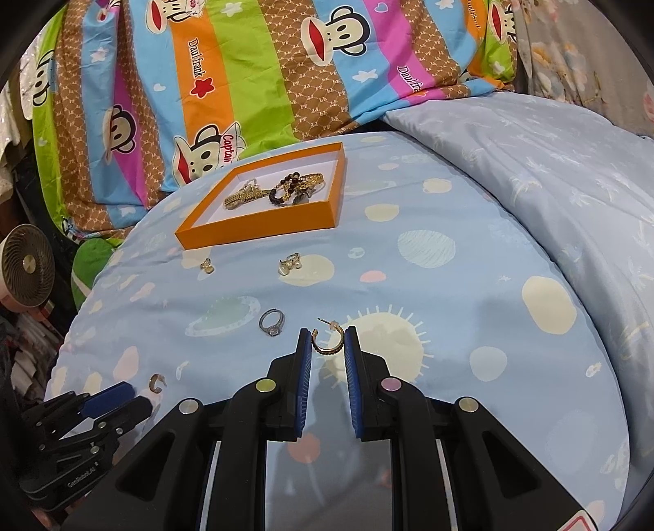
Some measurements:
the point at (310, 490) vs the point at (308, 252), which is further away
point at (308, 252)
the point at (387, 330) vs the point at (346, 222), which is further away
point at (346, 222)
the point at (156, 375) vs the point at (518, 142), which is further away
point at (518, 142)
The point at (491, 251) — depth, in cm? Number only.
18.3
